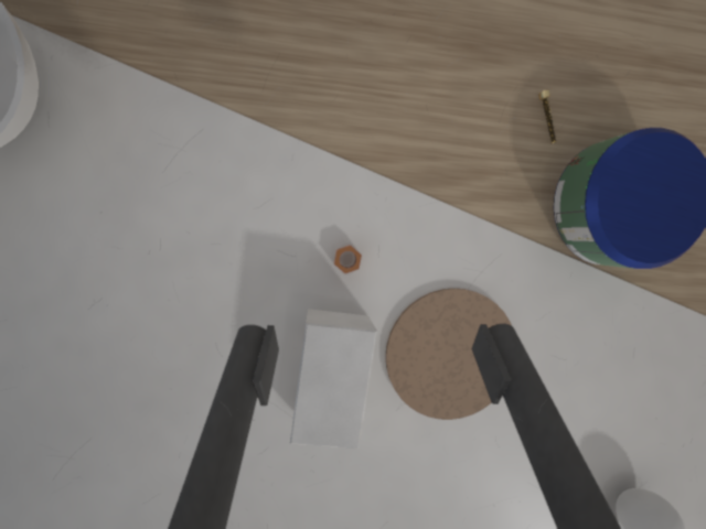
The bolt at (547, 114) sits 21.2 cm from the camera.
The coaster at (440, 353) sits 21.9 cm from the camera.
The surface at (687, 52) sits 22.2 cm from the camera.
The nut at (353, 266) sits 20.3 cm from the camera.
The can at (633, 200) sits 19.1 cm from the camera.
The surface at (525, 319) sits 22.7 cm from the camera.
